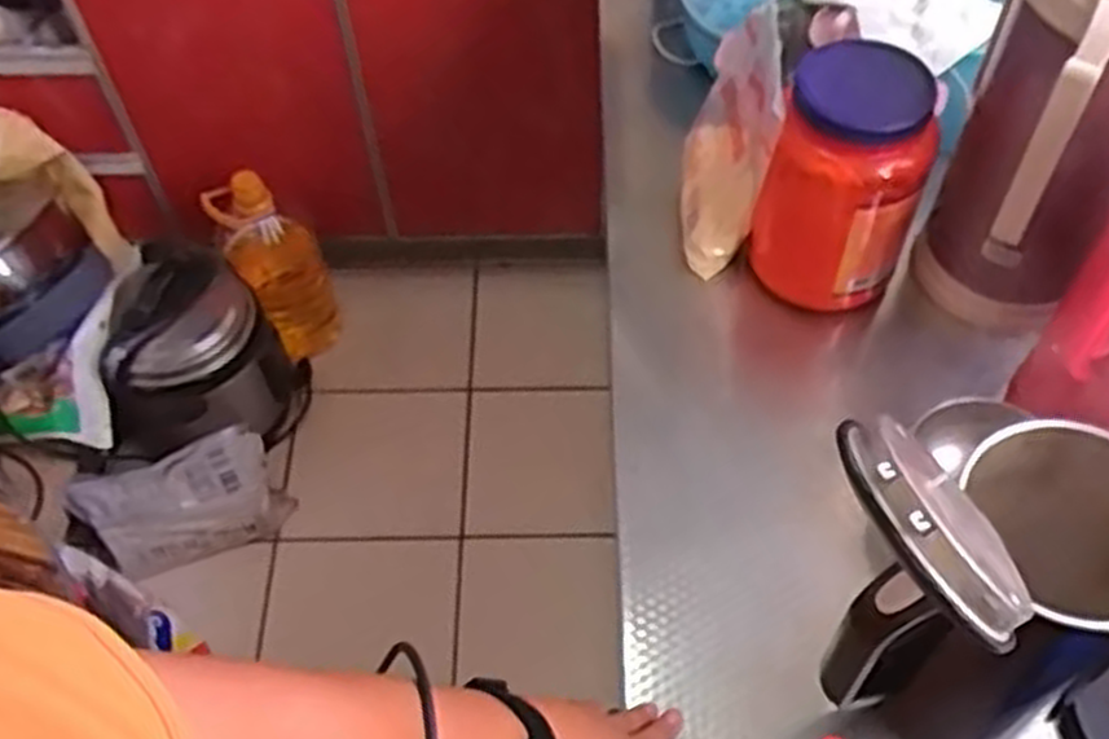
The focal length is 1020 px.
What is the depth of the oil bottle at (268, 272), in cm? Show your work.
Edges: (227, 183), (332, 347)
True size ≈ 32.1 cm
Size in pixels = sqrt((332 - 227)^2 + (347 - 183)^2) = 195 px
Distance = focal length * true size / size in pixels = 1020 * 32.1 / 195 = 167.9 cm
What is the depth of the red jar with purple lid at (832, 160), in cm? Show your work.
Edges: (883, 42), (806, 311)
True size ≈ 23.4 cm
Size in pixels = sqrt((883 - 806)^2 + (311 - 42)^2) = 280 px
Distance = focal length * true size / size in pixels = 1020 * 23.4 / 280 = 85.2 cm
